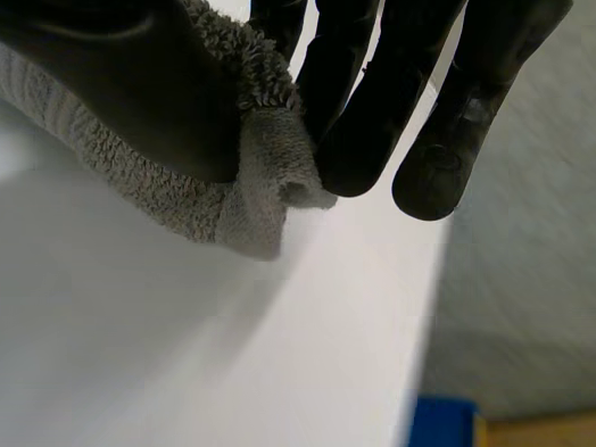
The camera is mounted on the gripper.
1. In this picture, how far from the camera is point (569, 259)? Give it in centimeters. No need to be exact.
~66 cm
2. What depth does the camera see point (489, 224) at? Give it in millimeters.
~678 mm
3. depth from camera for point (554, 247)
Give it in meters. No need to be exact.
~0.66 m
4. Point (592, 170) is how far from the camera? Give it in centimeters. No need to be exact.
~58 cm
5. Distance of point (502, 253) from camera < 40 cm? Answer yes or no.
No
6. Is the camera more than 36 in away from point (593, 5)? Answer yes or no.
No
